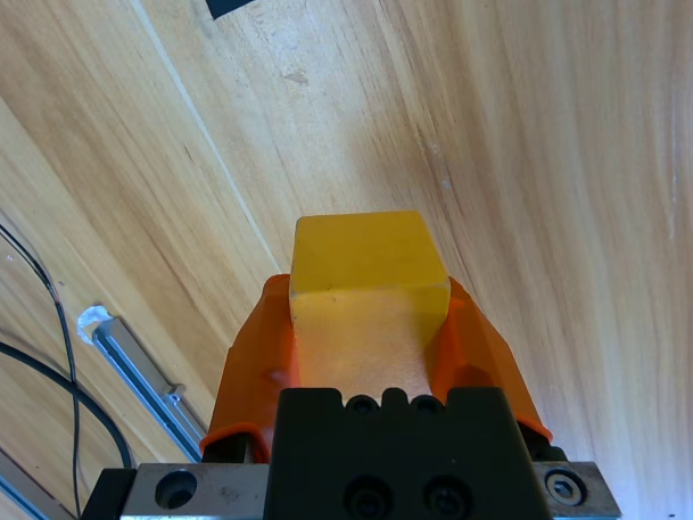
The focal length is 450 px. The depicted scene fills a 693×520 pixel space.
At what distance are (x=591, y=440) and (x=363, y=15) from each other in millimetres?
287

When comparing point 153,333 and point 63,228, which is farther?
point 153,333

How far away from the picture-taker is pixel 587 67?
0.19 metres

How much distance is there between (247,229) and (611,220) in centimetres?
18.4

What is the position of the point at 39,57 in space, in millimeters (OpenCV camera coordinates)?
(-145, -95, 209)

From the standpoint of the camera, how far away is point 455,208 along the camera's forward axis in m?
0.22

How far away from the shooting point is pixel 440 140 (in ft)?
0.68

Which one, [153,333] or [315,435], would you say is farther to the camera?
[153,333]

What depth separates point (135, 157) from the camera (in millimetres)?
228

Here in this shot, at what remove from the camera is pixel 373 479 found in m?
0.07

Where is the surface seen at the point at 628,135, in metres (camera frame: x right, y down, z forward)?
(0.125, -0.055, 0.197)

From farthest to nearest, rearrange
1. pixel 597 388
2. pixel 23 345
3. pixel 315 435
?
pixel 23 345, pixel 597 388, pixel 315 435

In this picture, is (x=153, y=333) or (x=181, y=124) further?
(x=153, y=333)

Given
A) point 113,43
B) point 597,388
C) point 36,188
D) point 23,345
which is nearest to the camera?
point 113,43

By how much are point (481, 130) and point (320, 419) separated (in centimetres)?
16.7

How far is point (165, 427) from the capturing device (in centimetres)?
30.6

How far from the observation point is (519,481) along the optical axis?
65 mm

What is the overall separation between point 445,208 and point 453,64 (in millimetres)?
66

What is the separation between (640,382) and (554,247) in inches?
4.32

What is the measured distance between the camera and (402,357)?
0.13 meters

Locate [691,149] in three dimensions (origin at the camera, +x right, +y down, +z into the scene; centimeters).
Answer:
(15.2, -4.9, 19.6)

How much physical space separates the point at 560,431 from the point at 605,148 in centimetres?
18.6

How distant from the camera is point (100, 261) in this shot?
26.2cm
